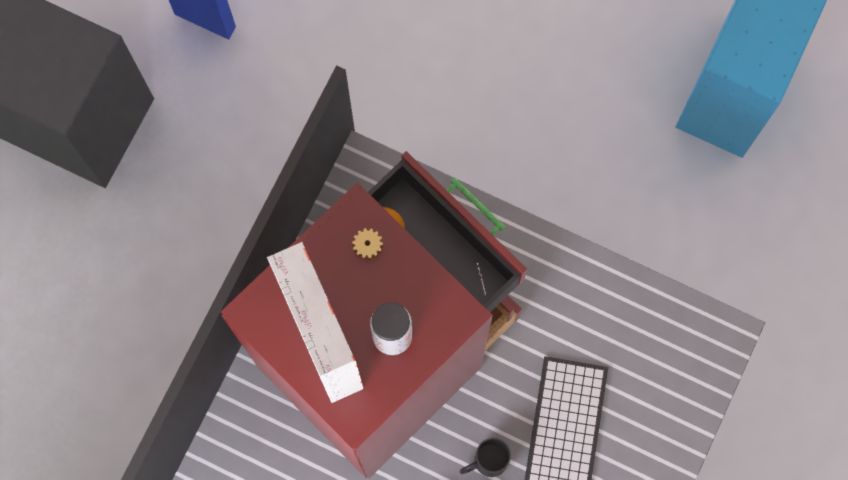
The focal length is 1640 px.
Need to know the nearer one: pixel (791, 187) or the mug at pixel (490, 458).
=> The mug at pixel (490, 458)
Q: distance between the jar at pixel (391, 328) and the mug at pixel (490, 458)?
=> 2.5 ft
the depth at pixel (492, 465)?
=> 10.7 ft
